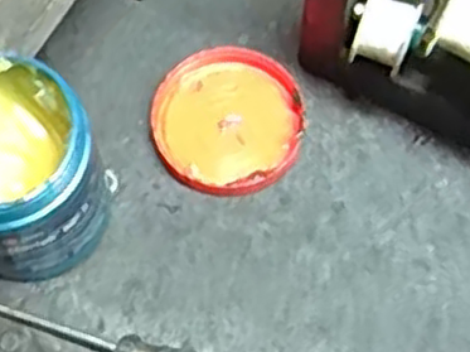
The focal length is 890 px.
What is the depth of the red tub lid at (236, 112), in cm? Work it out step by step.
Edge pixels: (148, 121), (305, 121)
Real span: about 9.5 cm
Apparent span = 305 - 148 = 157 px
Depth = focal length * real span / apparent span = 890 * 9.5 / 157 = 53.9 cm
